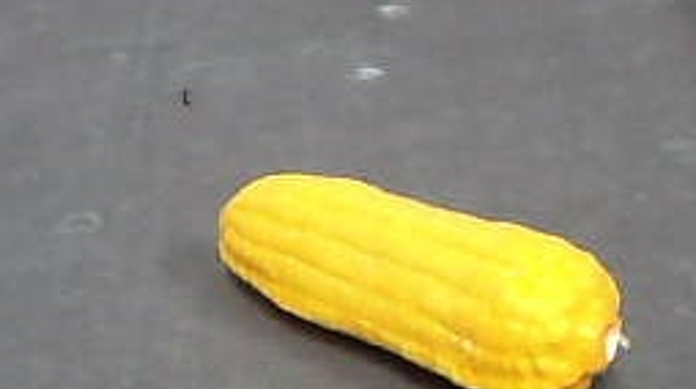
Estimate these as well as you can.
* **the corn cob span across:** 42 millimetres
